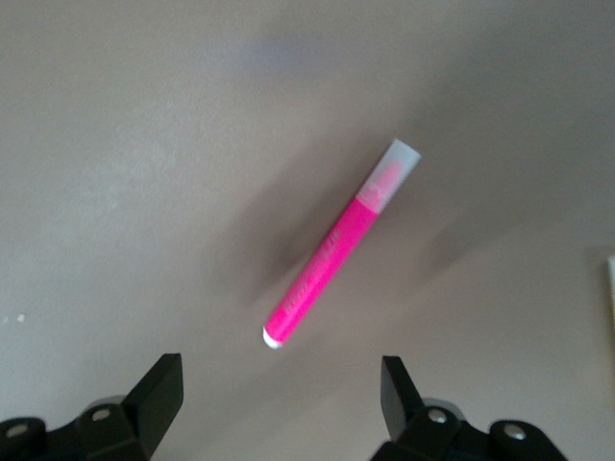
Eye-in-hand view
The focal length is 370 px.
Question: Looking at this photo, is the surface at (206, 416) or the surface at (466, 435) farther from where the picture was taken?
a. the surface at (206, 416)
b. the surface at (466, 435)
Answer: a

Question: I'd like the distance from the camera to the surface at (276, 300).
a. 31.4 cm
b. 21.5 cm
Answer: b

Question: Give me the direct distance from the surface at (466, 435) to the surface at (64, 206).
a. 12.3 cm
b. 20.6 cm
Answer: b

Question: Okay, the surface at (75, 18) versus the surface at (64, 206): which one's closer to the camera?
a. the surface at (64, 206)
b. the surface at (75, 18)
Answer: b

Question: Seen from the camera, which is farther off, the surface at (298, 85) or the surface at (430, 305)?
a. the surface at (298, 85)
b. the surface at (430, 305)
Answer: b

